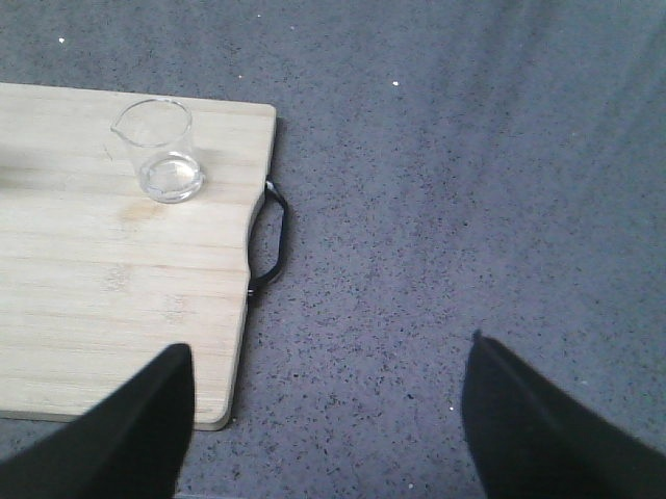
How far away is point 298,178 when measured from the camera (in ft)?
1.39

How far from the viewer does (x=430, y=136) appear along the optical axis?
466 millimetres

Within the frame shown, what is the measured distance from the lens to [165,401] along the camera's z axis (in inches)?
3.89

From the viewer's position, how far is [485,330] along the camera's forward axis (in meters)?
0.35

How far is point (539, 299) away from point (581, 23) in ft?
1.31

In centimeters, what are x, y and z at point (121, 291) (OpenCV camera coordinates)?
(-13.9, 3.4, 33.0)

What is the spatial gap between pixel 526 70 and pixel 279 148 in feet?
0.93

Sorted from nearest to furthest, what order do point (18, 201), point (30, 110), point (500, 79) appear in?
point (18, 201) < point (30, 110) < point (500, 79)

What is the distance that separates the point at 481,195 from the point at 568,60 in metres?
0.24

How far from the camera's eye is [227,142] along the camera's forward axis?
0.42m

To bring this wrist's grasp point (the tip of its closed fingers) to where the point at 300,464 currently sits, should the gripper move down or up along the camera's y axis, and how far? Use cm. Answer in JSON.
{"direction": "down", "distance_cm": 9.7}

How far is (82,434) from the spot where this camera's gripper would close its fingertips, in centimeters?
5.6

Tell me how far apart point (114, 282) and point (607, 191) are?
395mm

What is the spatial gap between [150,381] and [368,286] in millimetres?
278

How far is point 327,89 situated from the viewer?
0.50m

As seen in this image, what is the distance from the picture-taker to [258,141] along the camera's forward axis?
0.42 m

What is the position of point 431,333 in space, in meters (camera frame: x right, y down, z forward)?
(0.064, 0.065, 0.347)

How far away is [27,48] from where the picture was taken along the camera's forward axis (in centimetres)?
50.2

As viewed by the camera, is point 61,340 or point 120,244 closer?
point 61,340

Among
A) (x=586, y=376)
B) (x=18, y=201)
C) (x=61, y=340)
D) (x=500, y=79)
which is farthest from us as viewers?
(x=500, y=79)

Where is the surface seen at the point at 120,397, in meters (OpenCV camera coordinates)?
(-0.037, 0.027, 0.088)

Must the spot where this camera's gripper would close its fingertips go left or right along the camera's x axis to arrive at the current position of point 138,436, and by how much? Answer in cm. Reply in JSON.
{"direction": "left", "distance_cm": 3.4}

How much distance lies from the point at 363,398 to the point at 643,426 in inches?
6.87

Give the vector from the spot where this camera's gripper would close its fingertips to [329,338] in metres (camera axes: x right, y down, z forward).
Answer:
(-0.006, 0.035, 0.222)

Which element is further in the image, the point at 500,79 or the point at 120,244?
the point at 500,79

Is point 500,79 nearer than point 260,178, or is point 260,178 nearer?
point 260,178

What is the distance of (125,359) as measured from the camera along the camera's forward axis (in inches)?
11.92
